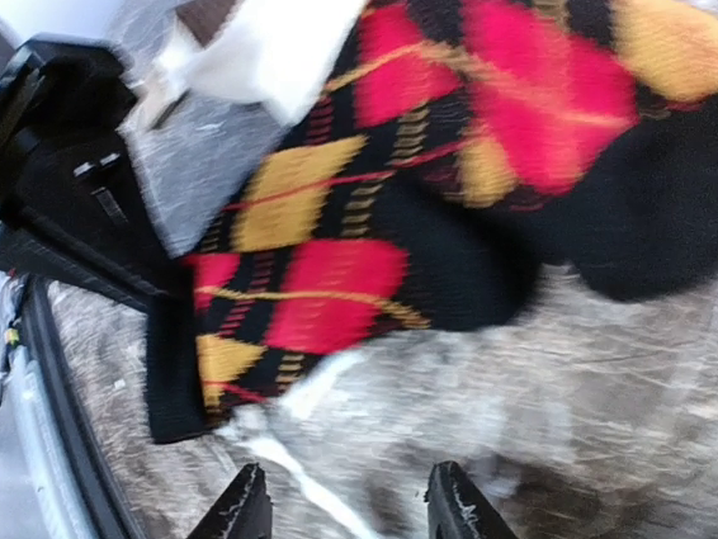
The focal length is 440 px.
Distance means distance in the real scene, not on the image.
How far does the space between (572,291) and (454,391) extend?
37 millimetres

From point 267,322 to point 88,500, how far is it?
0.187 metres

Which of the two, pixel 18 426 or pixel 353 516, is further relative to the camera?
pixel 18 426

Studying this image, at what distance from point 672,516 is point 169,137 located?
0.892 ft

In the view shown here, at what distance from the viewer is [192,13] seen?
223 mm

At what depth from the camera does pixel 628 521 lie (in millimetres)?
71

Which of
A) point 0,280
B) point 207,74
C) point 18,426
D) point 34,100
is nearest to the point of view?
point 34,100

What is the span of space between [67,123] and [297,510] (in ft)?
0.514

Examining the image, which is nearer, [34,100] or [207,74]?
[34,100]

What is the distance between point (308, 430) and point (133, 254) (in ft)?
0.283

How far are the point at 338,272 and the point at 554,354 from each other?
6.2 cm

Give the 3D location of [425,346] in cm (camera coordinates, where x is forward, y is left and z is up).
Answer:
(11.0, -1.7, -2.0)

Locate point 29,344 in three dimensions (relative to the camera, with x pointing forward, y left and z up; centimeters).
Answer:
(31.5, 30.1, -7.0)

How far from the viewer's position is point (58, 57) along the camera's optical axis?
0.102 meters

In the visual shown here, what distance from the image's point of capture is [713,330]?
0.071 meters

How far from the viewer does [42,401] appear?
0.861 feet

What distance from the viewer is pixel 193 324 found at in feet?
0.493

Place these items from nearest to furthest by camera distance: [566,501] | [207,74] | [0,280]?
[566,501]
[207,74]
[0,280]

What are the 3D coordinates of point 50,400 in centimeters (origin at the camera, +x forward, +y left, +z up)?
(25.7, 22.9, -9.8)

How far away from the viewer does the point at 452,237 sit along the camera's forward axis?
0.101m

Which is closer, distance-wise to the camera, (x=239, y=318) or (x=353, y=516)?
(x=353, y=516)

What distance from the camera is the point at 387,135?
4.50 inches

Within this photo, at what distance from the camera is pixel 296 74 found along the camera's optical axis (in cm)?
16.0
